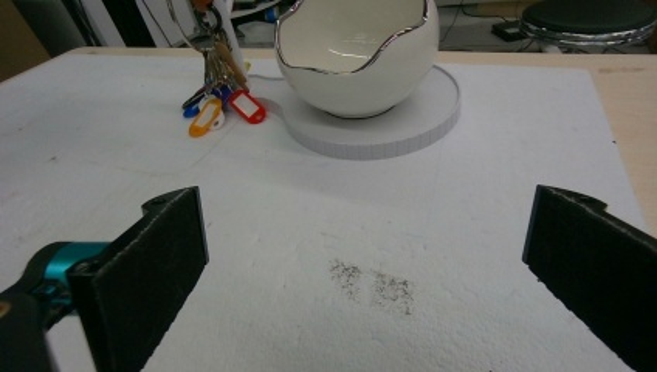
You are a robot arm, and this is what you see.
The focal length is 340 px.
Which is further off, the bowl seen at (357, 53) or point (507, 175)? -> The bowl seen at (357, 53) is further.
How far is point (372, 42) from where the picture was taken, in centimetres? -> Roughly 31.8 centimetres.
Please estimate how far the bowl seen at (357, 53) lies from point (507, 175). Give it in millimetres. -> Roughly 178 millimetres.
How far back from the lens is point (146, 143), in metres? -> 0.337 metres.
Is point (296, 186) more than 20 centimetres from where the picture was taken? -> Yes
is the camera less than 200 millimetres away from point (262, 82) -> No
